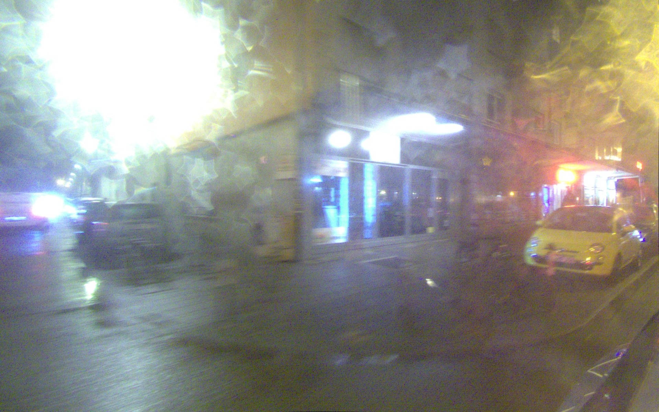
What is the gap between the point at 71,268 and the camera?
25.6 ft

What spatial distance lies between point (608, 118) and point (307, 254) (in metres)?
27.7

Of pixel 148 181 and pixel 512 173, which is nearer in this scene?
pixel 512 173

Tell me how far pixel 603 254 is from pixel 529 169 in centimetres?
1250

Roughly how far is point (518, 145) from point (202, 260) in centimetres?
1253

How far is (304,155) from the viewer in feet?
27.0

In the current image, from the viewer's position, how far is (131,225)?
28.1ft

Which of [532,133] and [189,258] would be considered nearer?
[189,258]

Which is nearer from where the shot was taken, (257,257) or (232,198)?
(257,257)

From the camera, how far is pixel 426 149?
1151 cm

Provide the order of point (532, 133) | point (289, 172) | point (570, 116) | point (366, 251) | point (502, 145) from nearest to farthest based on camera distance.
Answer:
point (289, 172) → point (366, 251) → point (502, 145) → point (532, 133) → point (570, 116)

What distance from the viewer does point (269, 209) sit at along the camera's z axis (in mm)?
8787

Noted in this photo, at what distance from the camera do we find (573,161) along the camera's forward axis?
19.2 m

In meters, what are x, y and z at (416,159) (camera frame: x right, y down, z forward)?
(2.94, -1.32, 10.98)

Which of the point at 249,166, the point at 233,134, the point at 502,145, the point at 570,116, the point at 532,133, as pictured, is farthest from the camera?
the point at 570,116

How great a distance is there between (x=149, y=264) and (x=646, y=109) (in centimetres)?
8730

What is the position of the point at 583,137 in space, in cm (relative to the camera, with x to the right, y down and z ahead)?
(1723, -411, 2272)

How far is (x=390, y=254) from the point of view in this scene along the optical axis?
29.2 ft

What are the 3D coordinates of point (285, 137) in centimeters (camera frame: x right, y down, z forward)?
(-101, -158, 864)

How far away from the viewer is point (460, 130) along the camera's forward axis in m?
10.6

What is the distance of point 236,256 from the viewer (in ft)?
28.3

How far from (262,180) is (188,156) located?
611cm

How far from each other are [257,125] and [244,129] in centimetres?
84
